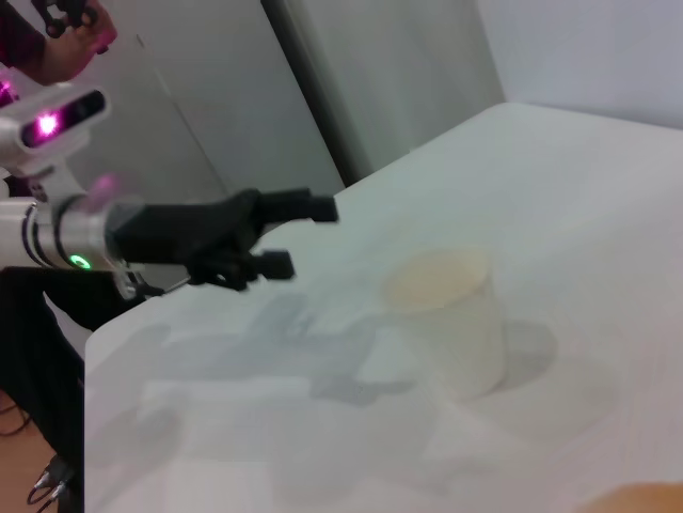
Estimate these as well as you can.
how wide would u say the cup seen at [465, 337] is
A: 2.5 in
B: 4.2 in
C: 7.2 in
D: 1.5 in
A
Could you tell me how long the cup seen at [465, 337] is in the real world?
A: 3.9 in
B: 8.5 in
A
